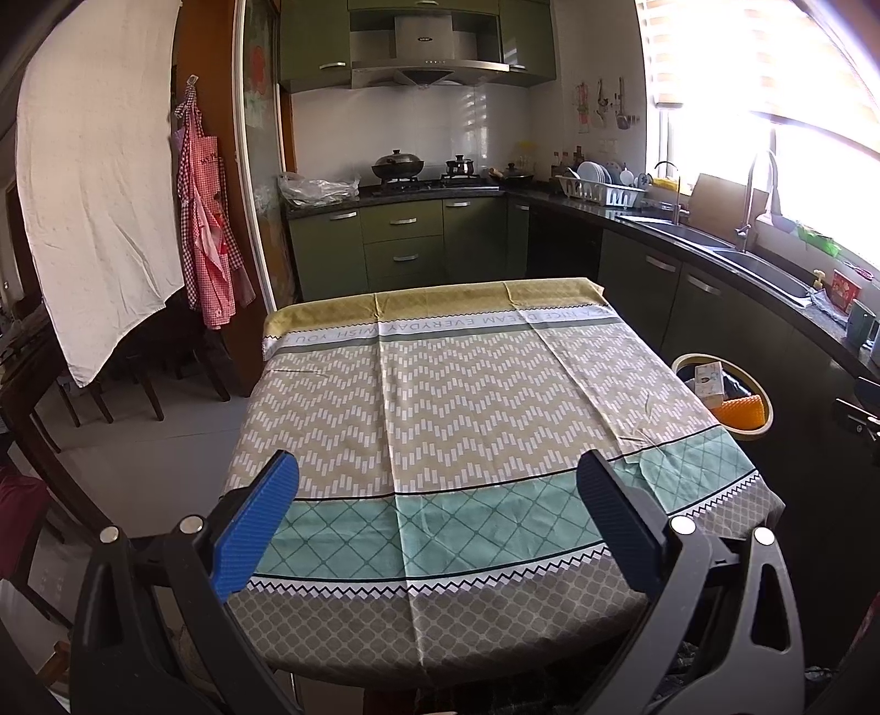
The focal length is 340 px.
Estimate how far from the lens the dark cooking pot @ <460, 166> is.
~188.9 cm.

